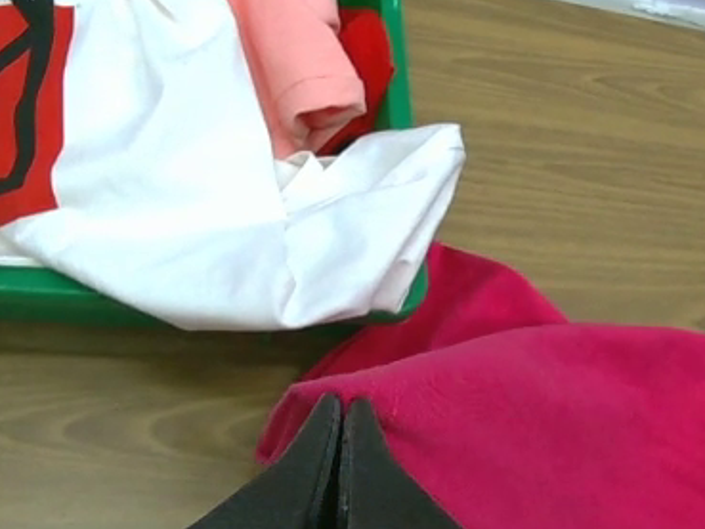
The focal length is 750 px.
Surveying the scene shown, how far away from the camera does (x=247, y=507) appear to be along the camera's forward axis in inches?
3.51

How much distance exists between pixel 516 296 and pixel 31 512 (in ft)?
0.776

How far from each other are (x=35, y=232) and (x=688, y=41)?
0.458 meters

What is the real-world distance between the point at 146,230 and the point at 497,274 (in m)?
0.168

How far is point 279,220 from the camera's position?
0.983 feet

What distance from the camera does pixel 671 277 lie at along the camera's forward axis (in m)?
0.431

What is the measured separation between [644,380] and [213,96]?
229mm

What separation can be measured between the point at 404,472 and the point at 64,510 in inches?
9.75

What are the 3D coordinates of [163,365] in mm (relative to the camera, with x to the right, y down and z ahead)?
(-86, 46, 339)

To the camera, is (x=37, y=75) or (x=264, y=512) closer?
(x=264, y=512)

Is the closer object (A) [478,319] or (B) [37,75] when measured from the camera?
(B) [37,75]

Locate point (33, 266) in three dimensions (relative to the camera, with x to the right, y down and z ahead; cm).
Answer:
(-11.8, 0.1, 28.0)

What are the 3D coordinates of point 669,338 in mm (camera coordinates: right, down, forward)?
(148, 35, 343)

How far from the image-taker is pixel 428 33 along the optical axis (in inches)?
18.63

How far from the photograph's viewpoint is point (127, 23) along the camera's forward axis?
31.9 cm

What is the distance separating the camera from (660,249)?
1.439ft

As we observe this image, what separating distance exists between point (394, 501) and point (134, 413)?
0.260 m

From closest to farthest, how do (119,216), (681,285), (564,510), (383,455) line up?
(383,455) < (119,216) < (564,510) < (681,285)

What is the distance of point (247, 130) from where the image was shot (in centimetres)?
31.7

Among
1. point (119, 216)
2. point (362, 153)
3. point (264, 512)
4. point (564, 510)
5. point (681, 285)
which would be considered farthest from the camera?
point (681, 285)

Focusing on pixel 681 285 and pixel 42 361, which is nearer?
pixel 42 361

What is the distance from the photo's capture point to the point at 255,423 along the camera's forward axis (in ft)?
1.103

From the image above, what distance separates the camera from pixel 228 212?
297 millimetres
